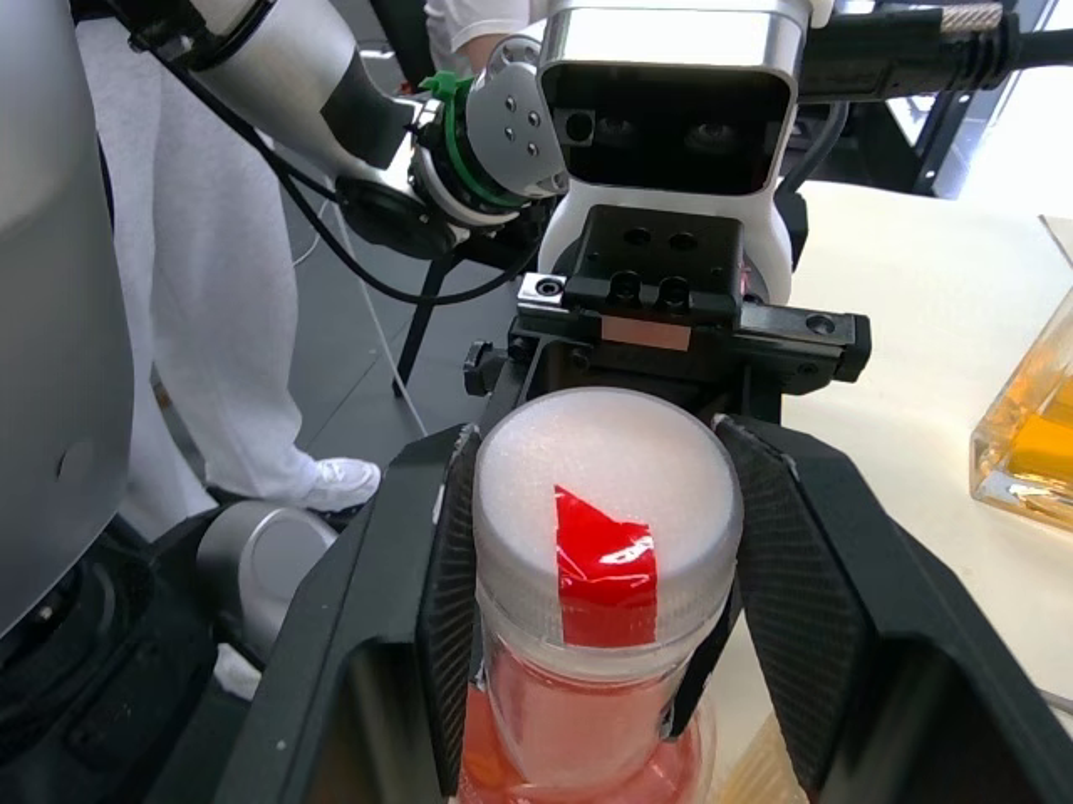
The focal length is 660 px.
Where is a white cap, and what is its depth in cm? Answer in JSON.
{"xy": [609, 498], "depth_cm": 8.3}
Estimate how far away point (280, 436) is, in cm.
100.5
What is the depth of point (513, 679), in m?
0.094
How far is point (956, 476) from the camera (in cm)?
35.0
